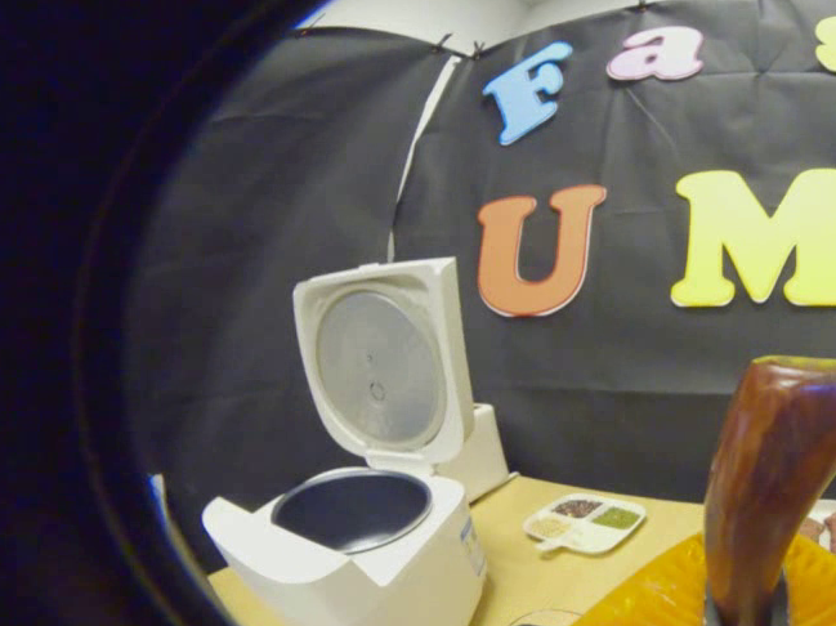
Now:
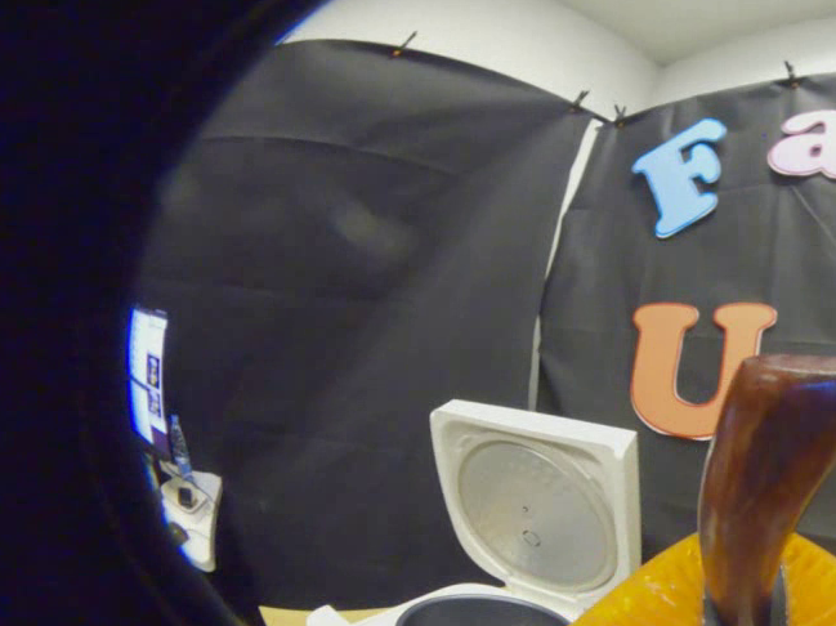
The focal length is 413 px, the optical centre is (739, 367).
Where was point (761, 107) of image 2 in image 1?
[608, 29]
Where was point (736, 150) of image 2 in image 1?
[579, 65]
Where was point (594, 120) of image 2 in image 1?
[453, 56]
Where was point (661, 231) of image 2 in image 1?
[505, 139]
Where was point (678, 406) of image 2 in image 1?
[519, 286]
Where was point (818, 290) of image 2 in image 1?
[645, 169]
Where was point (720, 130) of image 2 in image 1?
[567, 50]
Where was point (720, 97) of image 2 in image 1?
[572, 24]
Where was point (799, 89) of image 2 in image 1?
[646, 13]
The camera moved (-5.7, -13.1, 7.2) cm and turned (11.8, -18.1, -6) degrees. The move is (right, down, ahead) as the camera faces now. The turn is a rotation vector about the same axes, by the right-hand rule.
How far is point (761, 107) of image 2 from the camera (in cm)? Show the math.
Same point in image 1: (608, 29)
Lens distortion: too large to triangulate
Estimated depth ≈ 88.9 cm
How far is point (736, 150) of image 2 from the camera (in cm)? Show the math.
Same point in image 1: (579, 65)
Lens distortion: too large to triangulate
Estimated depth ≈ 88.6 cm
